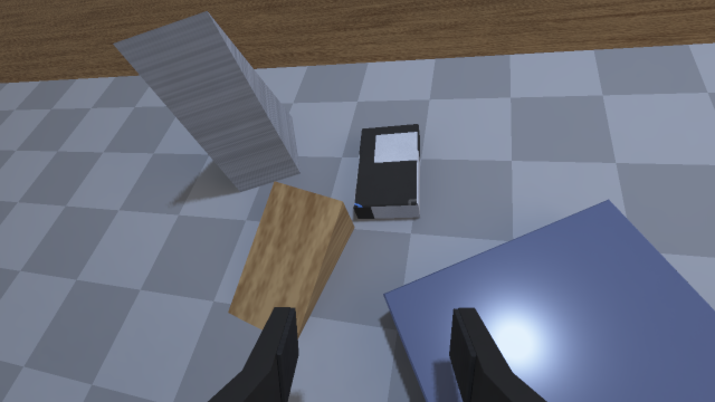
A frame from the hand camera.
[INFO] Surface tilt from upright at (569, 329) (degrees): 90°
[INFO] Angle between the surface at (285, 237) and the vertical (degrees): 68°
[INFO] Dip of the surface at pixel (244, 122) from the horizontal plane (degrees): 90°
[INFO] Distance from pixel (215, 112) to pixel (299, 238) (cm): 8cm
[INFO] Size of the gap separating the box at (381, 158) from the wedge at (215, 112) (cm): 4cm
